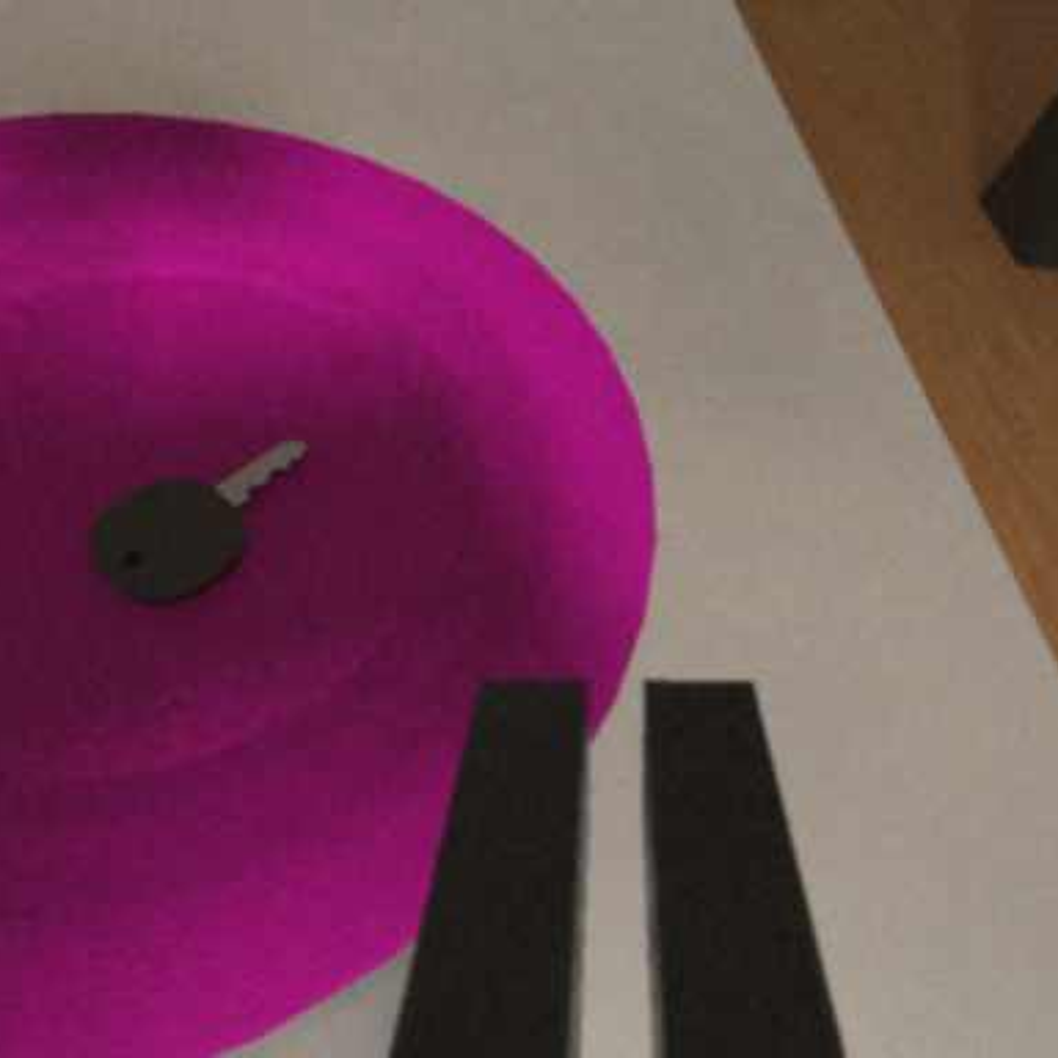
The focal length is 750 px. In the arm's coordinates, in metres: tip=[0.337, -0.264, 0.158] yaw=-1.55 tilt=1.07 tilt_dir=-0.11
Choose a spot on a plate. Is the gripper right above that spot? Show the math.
Plate: at (276, 701)
Spot straight below the gripper: (523, 841)
Gap right in the image ~ -0.049 m
Gap up in the image ~ 0.022 m
Image right, in the arm's axes = (cos(yaw), sin(yaw)) = (cos(-1.55), sin(-1.55)) = (0.021, -1.000)
Image up, in the arm's axes = (-sin(yaw), cos(yaw)) = (1.000, 0.021)
Move = gap right * image right + gap up * image up = -0.049 * (0.021, -1.000) + 0.022 * (1.000, 0.021) = (0.021, 0.049) m
Goal = tip + move = (0.337, -0.264) + (0.021, 0.049) = (0.358, -0.215) m
Length of the move = sqrt(0.021**2 + 0.049**2) = 0.053 m
Lined up (within 0.02 m)? 0.053 >= 0.02, so no
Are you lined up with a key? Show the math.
Key: at (180, 530)
Spot straight below the gripper: (523, 841)
Gap right in the image ~ -0.073 m
Gap up in the image ~ 0.054 m
Image right, in the arm's axes = (cos(yaw), sin(yaw)) = (cos(-1.55), sin(-1.55)) = (0.021, -1.000)
Image up, in the arm's axes = (-sin(yaw), cos(yaw)) = (1.000, 0.021)
Move = gap right * image right + gap up * image up = -0.073 * (0.021, -1.000) + 0.054 * (1.000, 0.021) = (0.052, 0.074) m
Goal = tip + move = (0.337, -0.264) + (0.052, 0.074) = (0.389, -0.190) m
Length of the move = sqrt(0.052**2 + 0.074**2) = 0.090 m
Lined up (within 0.02 m)? 0.090 >= 0.02, so no
